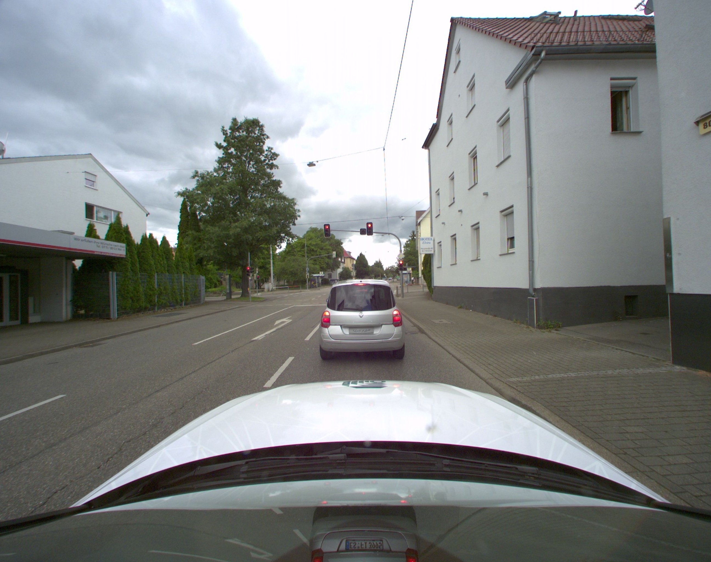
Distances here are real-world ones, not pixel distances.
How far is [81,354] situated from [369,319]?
731 centimetres

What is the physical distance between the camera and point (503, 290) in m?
8.71

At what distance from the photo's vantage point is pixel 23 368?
18.4 feet

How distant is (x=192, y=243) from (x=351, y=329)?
25489 millimetres

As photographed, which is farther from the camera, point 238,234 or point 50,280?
point 238,234

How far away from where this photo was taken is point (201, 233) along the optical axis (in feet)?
75.4

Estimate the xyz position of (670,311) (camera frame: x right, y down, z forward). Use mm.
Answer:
(4658, 478, 3993)

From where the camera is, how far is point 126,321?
11687 millimetres

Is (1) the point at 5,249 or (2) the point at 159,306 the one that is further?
(2) the point at 159,306

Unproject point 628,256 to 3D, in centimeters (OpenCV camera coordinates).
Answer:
(701, -59, 695)

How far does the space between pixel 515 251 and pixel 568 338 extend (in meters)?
3.05

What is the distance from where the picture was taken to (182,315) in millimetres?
13402

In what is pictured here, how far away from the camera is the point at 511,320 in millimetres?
8194

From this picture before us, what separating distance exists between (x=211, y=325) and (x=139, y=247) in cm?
766

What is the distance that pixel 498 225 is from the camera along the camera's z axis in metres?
8.93

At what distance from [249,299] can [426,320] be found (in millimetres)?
19541

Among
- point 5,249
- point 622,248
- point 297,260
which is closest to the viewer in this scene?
point 622,248

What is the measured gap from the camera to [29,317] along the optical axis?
37.4 ft

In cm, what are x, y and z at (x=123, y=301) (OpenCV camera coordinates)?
(-1117, 103, 1253)

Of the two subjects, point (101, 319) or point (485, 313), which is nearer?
point (485, 313)

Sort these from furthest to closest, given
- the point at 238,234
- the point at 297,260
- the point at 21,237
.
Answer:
the point at 297,260, the point at 238,234, the point at 21,237

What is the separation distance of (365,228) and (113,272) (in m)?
15.3

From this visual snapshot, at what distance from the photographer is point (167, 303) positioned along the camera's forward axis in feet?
50.9
